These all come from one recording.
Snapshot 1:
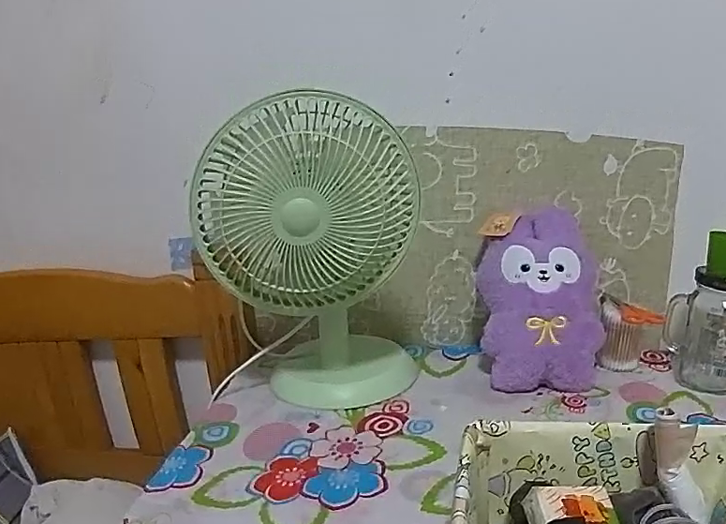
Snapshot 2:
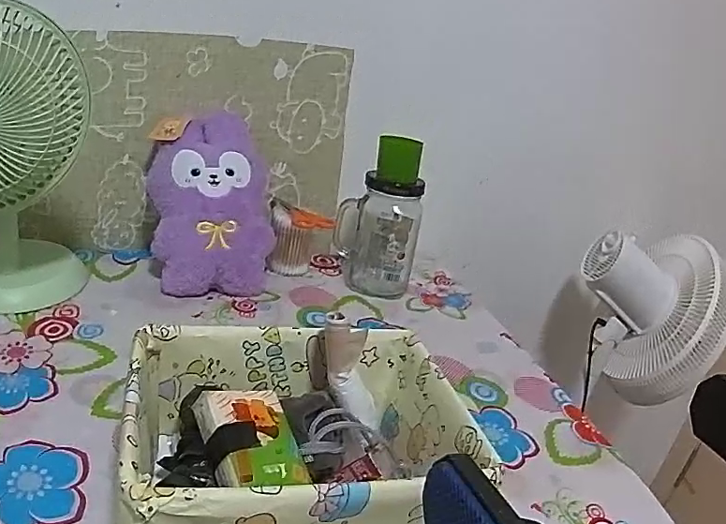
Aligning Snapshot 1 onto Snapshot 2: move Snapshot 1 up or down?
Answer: up
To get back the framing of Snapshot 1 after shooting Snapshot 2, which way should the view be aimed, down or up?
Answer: up
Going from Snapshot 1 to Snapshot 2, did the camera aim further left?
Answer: no
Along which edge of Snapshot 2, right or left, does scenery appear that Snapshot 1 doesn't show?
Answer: right
